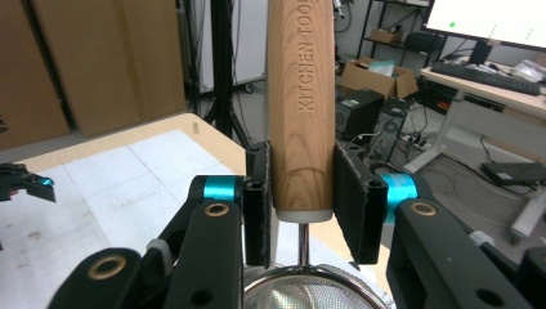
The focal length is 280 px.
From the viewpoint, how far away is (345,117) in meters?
1.65

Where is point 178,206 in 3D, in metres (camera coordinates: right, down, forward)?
(-0.171, 0.095, 0.508)

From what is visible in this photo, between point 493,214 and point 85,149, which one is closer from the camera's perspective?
point 85,149

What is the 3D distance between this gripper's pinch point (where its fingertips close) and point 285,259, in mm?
353

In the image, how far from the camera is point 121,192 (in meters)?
0.53

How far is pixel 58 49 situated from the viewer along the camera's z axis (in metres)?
1.50

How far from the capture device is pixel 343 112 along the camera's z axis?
1661mm

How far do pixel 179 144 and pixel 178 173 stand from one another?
0.11 metres

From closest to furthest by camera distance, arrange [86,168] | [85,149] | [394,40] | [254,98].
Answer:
[86,168]
[85,149]
[254,98]
[394,40]

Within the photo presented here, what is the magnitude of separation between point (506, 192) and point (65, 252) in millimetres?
2086

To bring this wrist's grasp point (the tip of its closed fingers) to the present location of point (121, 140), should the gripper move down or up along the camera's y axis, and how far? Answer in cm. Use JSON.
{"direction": "up", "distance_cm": 3.9}

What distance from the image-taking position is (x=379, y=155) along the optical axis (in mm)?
1773

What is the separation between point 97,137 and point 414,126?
7.569 ft

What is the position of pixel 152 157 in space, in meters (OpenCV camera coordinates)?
(-0.268, 0.008, 0.625)

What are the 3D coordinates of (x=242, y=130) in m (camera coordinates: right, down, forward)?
(-0.176, -0.138, 1.650)

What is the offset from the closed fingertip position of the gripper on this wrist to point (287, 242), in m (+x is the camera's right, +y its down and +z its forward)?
(0.016, 0.138, 0.343)

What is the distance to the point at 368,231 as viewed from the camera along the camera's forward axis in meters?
0.07

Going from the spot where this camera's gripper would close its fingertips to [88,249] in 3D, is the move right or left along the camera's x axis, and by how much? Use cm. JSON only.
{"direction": "left", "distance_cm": 28.9}

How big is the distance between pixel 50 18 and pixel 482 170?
2.61m

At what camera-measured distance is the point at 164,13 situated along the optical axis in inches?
70.47

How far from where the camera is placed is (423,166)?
1726 millimetres

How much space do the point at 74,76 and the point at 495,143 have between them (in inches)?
112.41

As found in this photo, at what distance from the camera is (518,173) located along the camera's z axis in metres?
1.70

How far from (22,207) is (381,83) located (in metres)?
2.44

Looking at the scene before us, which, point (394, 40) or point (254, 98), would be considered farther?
point (394, 40)

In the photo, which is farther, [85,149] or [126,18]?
[126,18]

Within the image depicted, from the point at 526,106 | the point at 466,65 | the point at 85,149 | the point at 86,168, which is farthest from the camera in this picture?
the point at 466,65
